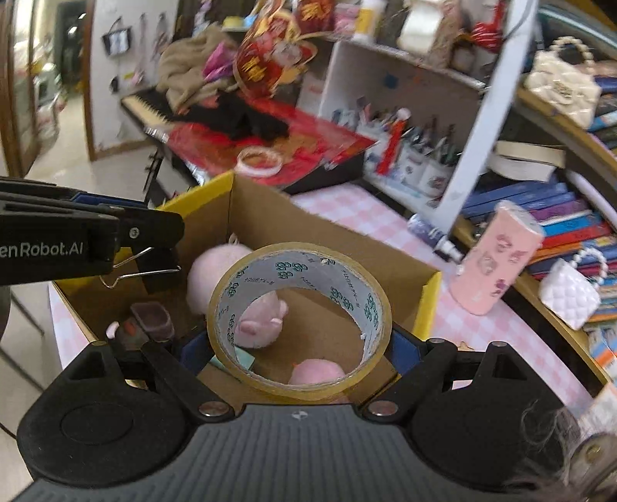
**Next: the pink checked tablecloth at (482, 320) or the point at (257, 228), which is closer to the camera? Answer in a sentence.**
I'd say the point at (257, 228).

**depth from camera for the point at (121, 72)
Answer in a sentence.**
The depth is 157.9 centimetres.

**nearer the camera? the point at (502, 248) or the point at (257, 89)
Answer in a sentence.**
The point at (502, 248) is the nearer one.

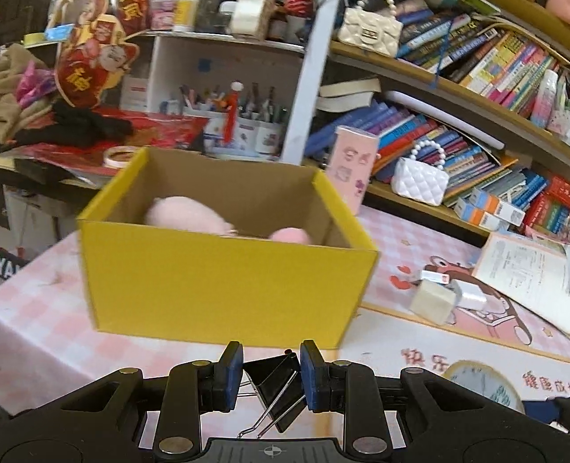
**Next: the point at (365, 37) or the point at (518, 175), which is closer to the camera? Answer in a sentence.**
I'd say the point at (365, 37).

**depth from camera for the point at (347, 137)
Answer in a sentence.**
The depth is 57.3 centimetres.

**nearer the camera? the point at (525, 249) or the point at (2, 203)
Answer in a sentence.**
The point at (525, 249) is the nearer one.

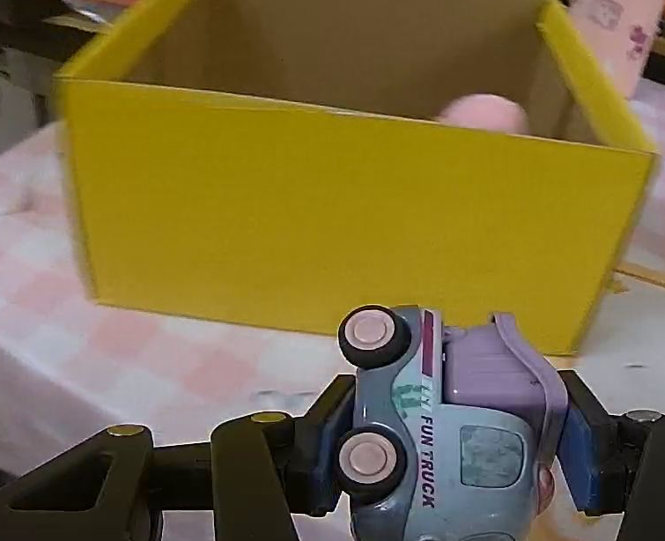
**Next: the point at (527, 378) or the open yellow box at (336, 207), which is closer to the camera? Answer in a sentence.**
I'd say the point at (527, 378).

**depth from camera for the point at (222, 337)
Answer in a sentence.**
The depth is 30.3 centimetres.

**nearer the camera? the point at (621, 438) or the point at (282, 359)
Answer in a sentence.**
The point at (621, 438) is the nearer one.

